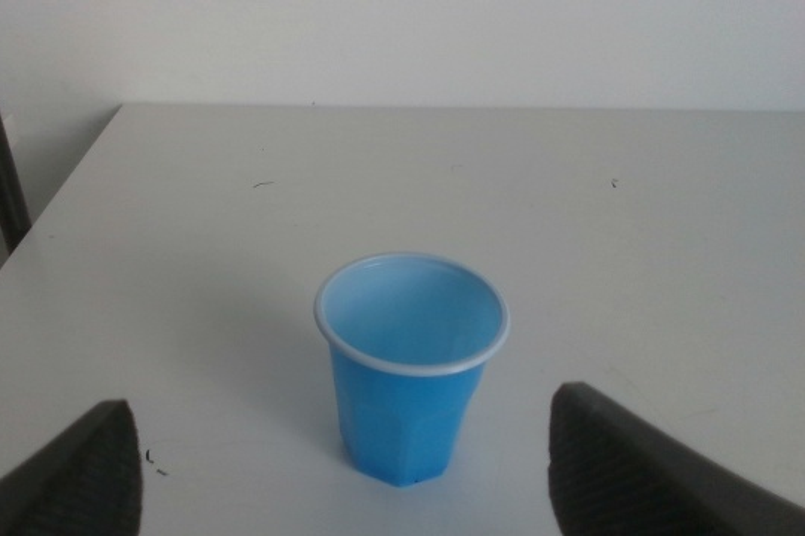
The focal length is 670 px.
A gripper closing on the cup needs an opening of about 2.6in.
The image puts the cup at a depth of 12.0in.
